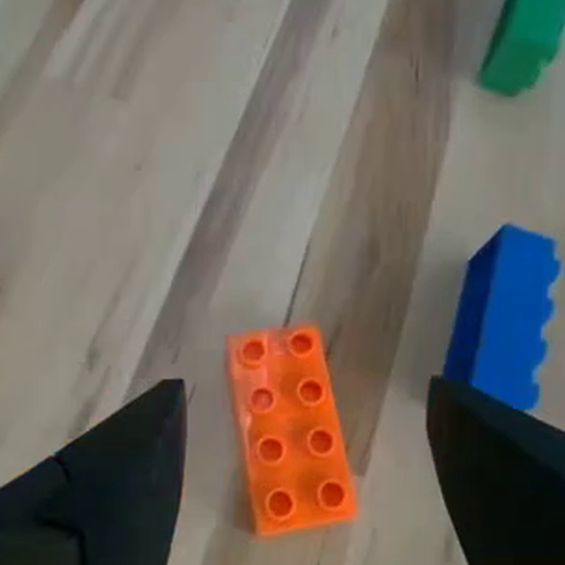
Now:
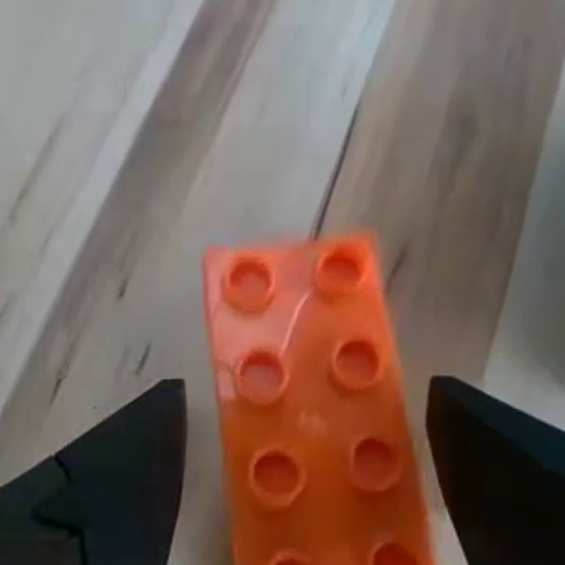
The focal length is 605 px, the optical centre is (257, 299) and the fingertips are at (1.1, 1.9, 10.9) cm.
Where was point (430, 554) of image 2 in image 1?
[350, 488]
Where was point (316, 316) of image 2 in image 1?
[289, 370]
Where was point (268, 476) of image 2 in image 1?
[266, 451]
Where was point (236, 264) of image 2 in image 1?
[245, 344]
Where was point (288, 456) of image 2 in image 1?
[276, 440]
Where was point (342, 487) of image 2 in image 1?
[305, 455]
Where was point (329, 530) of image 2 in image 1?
[299, 477]
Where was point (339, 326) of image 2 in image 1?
[301, 374]
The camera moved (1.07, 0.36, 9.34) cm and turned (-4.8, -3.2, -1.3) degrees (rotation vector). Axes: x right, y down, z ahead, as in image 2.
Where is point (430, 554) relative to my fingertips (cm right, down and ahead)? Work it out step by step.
Same point in image 1: (350, 488)
Lens distortion: small
Corrected for the turn = (350, 488) rotated by (4.8, 3.2, 1.3) degrees = (379, 438)
Shift in y = 438 - 554 = -116 px
Pixels from centre = 438 - 299 = 139 px
Depth = (focal length * move down - pixels from centre * move ahead) / shift = (605 * 0.36 - 139 * 9.34) / (-116) = (217.8 - 1298.26) / (-116) = -1080.46 / (-116) = 9.3 cm
Right of the camera = (x - centre x) * depth / focal length = (430 - 257) * 9.3 / 605 = 2.7 cm
Down from the camera = (y - centre y) * depth / focal length = (554 - 299) * 9.3 / 605 = 3.9 cm
From the fingertips = (right, down, depth) - fingertips = (2.7, 3.9, 9.3) - (1.1, 1.9, 10.9) = (1.6, 2.0, -1.6) cm
Between the fingers? maybe
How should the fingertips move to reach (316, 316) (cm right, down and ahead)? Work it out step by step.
Same point in image 1: (289, 370)
Lens distortion: small
Corrected for the turn = (289, 370) rotated by (4.8, 3.2, 1.3) degrees = (322, 320)
Shift in x = 322 - 316 = 6 px, too small to triangulate
Estimated depth: about 10.2 cm
Right of the camera = (x - centre x) * depth / focal length = (316 - 257) * 10.2 / 605 = 1.0 cm
Down from the camera = (y - centre y) * depth / focal length = (316 - 299) * 10.2 / 605 = 0.3 cm
From the fingertips = (right, down, depth) - fingertips = (1.0, 0.3, 10.2) - (1.1, 1.9, 10.9) = (-0.1, -1.6, -0.7) cm
Between the fingers? maybe
